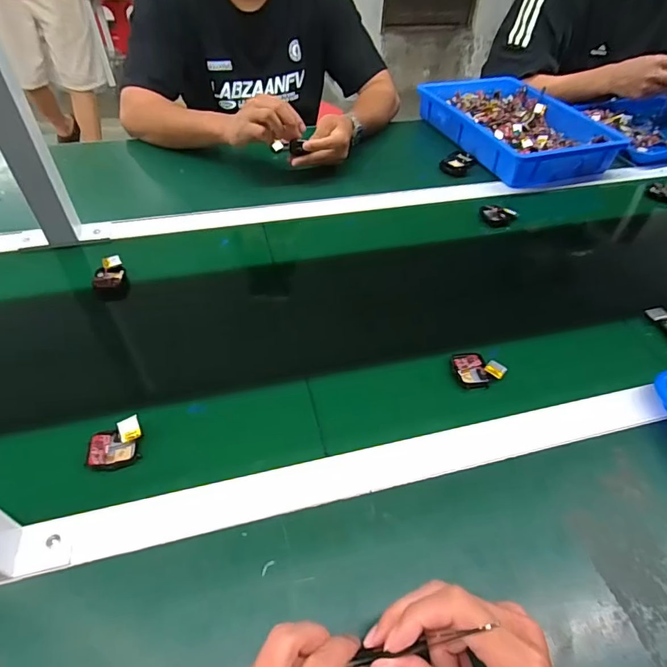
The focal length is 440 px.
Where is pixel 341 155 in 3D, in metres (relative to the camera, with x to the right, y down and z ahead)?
(0.014, -0.302, 0.753)

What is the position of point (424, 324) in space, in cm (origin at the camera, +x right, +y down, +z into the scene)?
(12.6, -1.3, 61.5)

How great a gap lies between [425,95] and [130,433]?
2.842 ft

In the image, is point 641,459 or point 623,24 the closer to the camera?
point 641,459

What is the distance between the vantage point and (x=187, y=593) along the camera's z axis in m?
0.34

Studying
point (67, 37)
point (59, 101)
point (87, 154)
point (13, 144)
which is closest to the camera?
point (13, 144)

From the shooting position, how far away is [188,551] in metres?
0.35

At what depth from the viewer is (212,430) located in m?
0.44

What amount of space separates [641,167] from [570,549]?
2.573 feet

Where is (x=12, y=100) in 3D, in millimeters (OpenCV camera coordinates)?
(-351, -255, 485)

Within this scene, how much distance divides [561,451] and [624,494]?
0.06 meters

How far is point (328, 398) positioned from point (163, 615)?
0.23 m

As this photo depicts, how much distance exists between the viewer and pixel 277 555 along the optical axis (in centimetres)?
35.6

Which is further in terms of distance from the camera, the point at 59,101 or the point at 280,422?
the point at 59,101

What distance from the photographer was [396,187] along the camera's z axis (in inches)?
30.44

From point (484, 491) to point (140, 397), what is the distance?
0.70 meters

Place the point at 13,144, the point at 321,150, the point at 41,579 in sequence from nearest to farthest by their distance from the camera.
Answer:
the point at 41,579 → the point at 13,144 → the point at 321,150

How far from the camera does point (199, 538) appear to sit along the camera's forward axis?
361mm

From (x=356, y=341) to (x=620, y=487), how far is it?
0.37 metres

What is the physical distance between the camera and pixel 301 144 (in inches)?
28.03

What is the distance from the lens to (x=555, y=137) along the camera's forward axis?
0.86 meters

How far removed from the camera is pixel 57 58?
5.411 ft

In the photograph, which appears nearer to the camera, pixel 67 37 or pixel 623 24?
pixel 623 24
